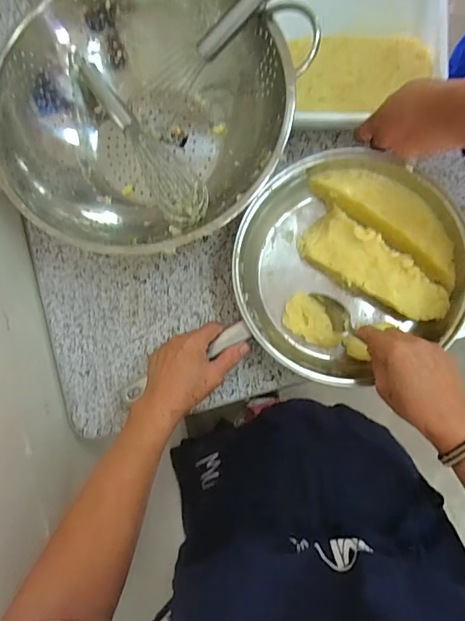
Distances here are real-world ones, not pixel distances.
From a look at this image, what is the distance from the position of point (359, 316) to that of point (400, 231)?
116 mm

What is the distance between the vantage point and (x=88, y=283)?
599 mm

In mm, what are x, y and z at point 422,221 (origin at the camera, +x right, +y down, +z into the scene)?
(230, -108, 526)

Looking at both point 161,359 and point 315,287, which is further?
point 315,287

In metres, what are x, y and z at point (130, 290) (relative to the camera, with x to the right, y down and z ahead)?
(-0.139, -0.027, 0.591)

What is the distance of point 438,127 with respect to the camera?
43.3 cm

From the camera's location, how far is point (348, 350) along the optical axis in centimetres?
54.3

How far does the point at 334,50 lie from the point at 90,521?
602mm

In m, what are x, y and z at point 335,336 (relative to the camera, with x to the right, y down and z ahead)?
(0.127, 0.032, 0.536)

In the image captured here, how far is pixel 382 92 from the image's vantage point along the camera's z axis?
549mm

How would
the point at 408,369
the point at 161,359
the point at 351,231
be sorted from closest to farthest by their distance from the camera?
the point at 408,369
the point at 161,359
the point at 351,231

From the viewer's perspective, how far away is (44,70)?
0.557 m

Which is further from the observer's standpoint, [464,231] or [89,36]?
[89,36]

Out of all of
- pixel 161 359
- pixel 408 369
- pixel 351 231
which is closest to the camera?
pixel 408 369

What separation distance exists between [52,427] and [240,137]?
0.441 m

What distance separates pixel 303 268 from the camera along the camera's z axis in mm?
571

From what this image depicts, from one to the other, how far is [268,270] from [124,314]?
0.203 m

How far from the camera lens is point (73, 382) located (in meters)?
0.581

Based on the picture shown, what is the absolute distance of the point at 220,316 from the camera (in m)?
0.575

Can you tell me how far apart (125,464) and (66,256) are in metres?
0.333

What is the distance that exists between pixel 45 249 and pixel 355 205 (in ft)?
1.401

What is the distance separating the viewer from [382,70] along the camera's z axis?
0.550 metres

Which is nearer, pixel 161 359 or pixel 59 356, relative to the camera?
pixel 161 359
